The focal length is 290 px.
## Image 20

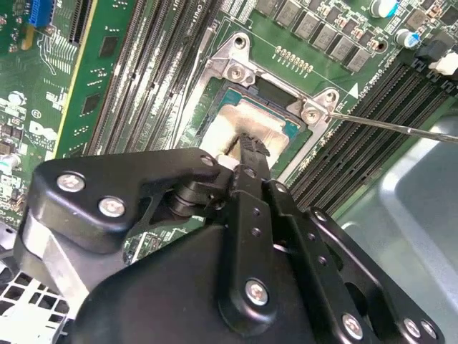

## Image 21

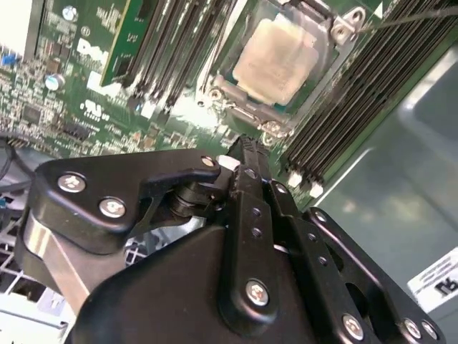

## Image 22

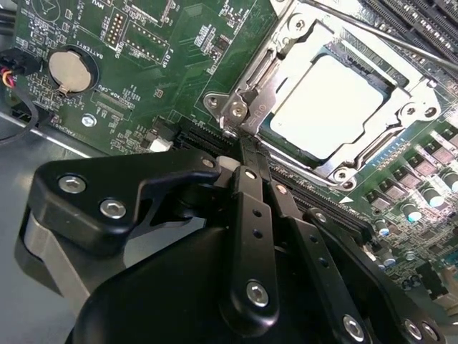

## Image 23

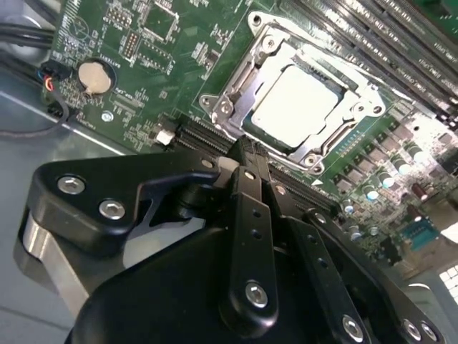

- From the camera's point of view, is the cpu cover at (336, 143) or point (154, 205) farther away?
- The cpu cover at (336, 143)
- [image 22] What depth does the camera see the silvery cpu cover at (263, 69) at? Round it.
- 13 cm
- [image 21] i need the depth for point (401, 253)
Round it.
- 15 cm
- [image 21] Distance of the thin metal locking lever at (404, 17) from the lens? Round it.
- 17 cm
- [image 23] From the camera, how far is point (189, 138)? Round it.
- 20 cm
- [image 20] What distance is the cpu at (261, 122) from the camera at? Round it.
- 15 cm
